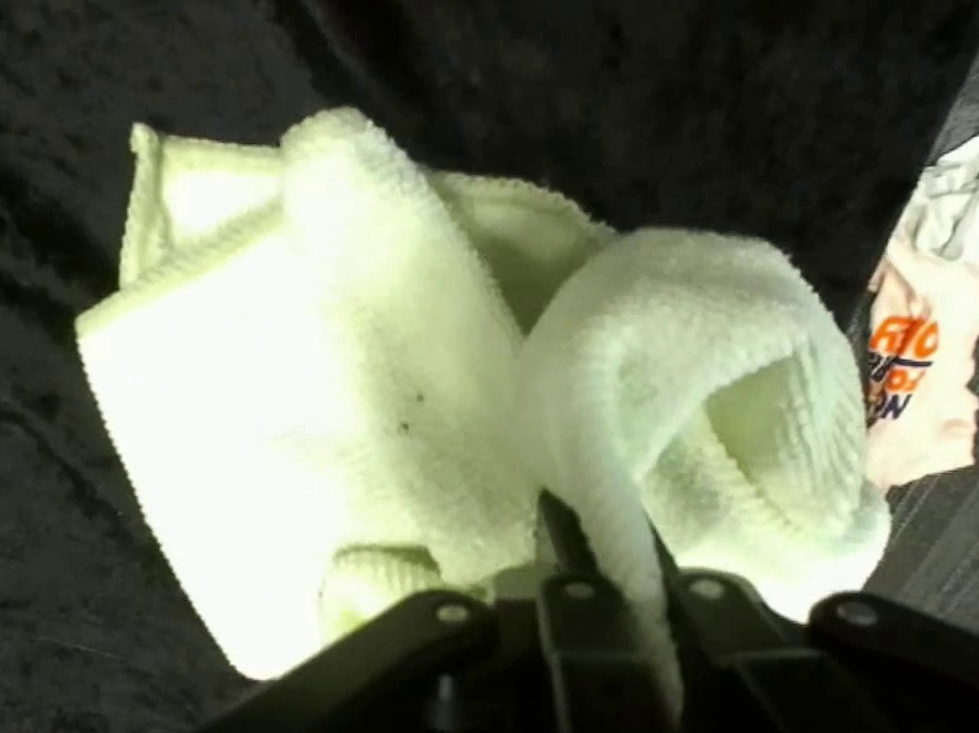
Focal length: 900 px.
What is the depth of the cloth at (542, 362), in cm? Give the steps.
True size ≈ 16.2 cm
Opposite edges: (101, 413), (836, 329)
Apparent size = √((836 − 101)² + (413 − 329)²) = 740 px
Distance from the camera = focal length × true size ÷ apparent size = 900 × 16.2 ÷ 740 = 19.7 cm
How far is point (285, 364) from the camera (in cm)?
19.8
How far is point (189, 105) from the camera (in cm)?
18.8
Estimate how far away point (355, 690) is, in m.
0.10
